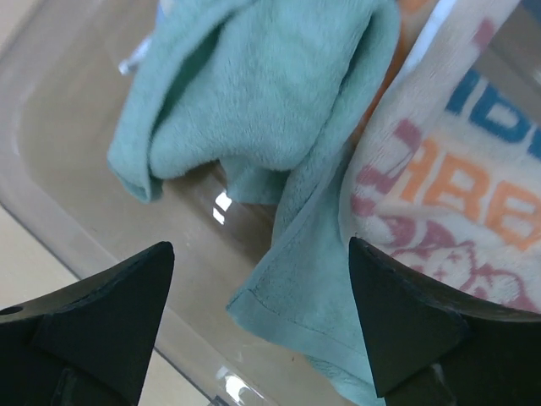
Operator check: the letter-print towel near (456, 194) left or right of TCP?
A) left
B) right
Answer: B
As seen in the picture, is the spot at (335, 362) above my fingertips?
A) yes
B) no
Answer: B
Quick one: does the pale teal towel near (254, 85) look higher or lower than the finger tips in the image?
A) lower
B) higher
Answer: B
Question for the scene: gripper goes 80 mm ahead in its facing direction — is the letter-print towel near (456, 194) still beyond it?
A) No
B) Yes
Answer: A
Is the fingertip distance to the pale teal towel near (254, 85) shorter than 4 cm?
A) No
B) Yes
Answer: A
